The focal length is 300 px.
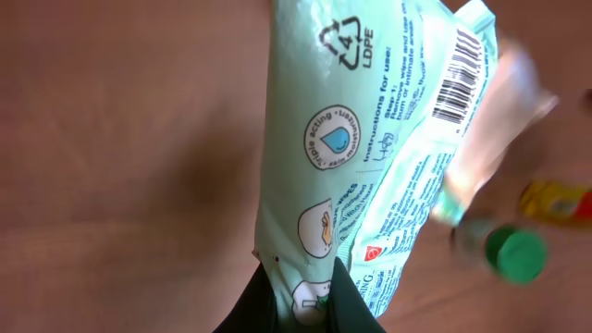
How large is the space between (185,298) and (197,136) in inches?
7.87

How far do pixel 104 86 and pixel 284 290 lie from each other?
0.36 m

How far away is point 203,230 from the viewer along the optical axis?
1.208 feet

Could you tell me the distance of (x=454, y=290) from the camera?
438 millimetres

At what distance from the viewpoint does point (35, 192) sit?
0.33 m

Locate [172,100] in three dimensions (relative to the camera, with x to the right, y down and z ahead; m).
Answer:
(-0.146, -0.079, 0.353)

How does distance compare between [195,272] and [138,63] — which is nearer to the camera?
[138,63]

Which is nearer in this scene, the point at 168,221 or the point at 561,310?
the point at 168,221

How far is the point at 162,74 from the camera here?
1.145ft

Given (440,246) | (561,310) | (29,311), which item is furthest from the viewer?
(561,310)

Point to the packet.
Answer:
[351, 139]

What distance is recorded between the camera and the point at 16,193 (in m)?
0.33

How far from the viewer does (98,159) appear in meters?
0.34

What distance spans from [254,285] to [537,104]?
0.50 m

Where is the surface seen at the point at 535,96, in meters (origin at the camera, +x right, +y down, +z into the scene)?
(0.328, -0.097, 0.409)

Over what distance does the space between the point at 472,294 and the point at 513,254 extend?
126 millimetres

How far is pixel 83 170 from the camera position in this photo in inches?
13.37

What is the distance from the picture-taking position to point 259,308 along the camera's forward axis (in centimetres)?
6.3
